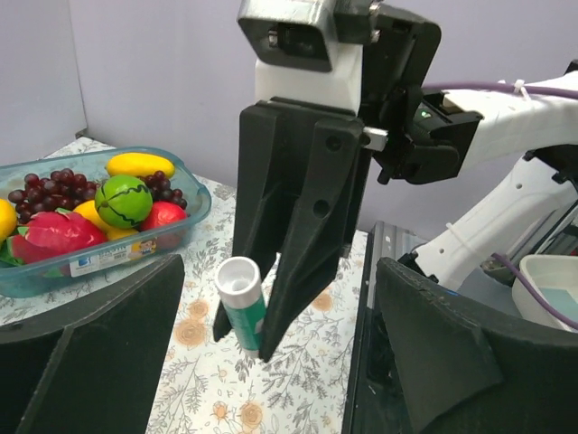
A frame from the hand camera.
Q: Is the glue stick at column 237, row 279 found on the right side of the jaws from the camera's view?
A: no
